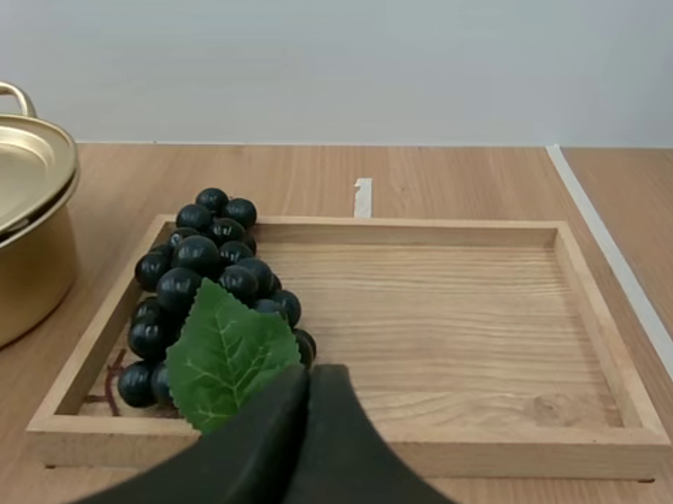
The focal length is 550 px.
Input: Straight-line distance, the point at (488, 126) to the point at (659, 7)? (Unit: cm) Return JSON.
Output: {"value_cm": 15.6}
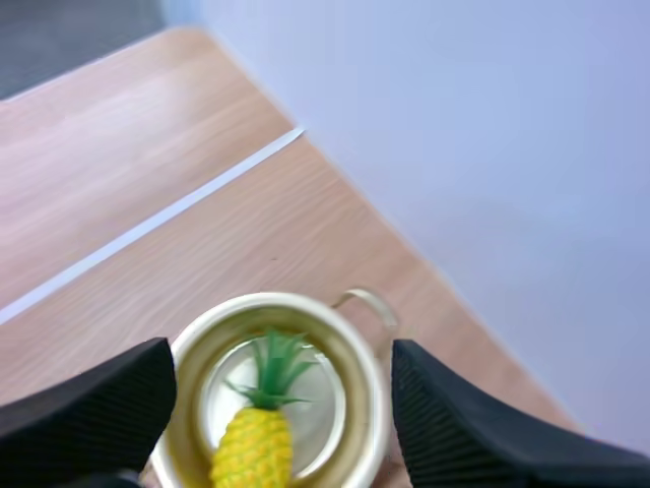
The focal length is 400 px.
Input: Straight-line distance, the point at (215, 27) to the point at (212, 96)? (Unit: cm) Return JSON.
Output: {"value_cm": 8.7}
